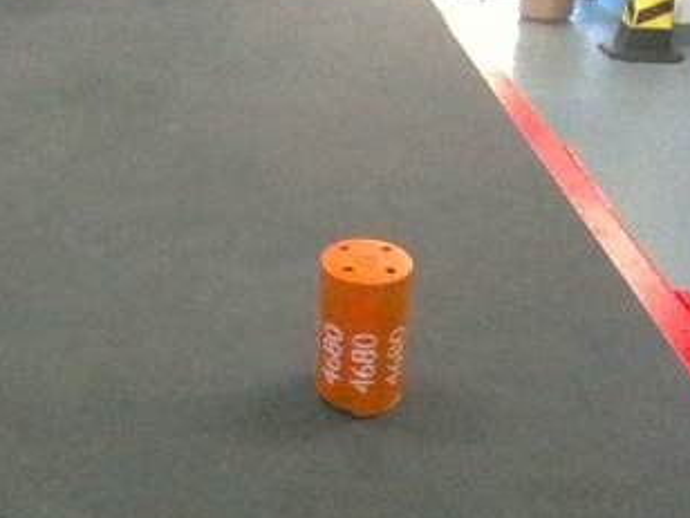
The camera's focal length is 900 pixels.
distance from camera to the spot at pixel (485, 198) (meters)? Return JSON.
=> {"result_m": 0.745}
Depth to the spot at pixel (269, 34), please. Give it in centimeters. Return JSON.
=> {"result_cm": 118.0}
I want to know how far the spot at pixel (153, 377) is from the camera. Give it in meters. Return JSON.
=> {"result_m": 0.482}
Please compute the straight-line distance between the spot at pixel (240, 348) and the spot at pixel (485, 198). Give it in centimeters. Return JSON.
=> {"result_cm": 30.5}
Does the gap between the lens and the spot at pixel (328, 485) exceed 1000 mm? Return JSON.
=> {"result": false}
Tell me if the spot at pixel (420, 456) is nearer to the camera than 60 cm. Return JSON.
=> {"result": true}
